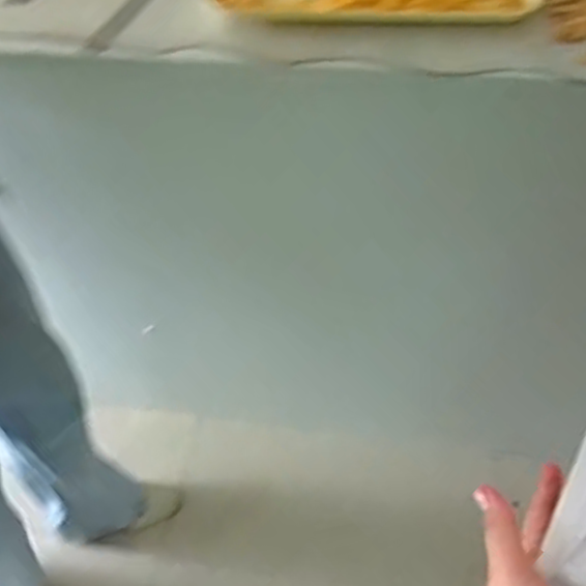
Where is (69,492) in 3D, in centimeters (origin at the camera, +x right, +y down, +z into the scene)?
(-38.4, 34.3, 137.6)

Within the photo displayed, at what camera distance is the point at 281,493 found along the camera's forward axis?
66.11 inches

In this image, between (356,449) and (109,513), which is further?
(356,449)

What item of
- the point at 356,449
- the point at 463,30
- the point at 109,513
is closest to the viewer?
the point at 463,30

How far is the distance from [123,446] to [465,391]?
0.720 meters

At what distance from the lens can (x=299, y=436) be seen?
162.9 cm

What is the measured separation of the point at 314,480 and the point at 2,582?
653 mm

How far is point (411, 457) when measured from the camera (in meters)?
1.570

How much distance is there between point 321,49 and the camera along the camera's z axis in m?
0.868

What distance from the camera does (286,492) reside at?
5.508 feet

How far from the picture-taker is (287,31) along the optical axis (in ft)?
2.899

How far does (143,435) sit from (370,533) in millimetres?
518

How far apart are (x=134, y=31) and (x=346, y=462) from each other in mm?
961

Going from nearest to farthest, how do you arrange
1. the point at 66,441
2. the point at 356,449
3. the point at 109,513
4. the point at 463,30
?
the point at 463,30 → the point at 66,441 → the point at 109,513 → the point at 356,449

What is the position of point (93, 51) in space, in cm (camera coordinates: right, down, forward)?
(-22.9, -27.8, 91.7)

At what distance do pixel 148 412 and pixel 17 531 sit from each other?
46.5 centimetres

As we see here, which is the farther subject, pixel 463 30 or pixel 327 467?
pixel 327 467

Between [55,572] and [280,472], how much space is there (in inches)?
18.71

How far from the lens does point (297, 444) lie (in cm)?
163.9

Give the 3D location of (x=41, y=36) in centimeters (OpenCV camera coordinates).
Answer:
(-28.7, -29.4, 91.6)

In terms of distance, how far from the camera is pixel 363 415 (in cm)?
155.7

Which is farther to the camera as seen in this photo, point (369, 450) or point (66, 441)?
point (369, 450)

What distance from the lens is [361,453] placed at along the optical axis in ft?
5.261
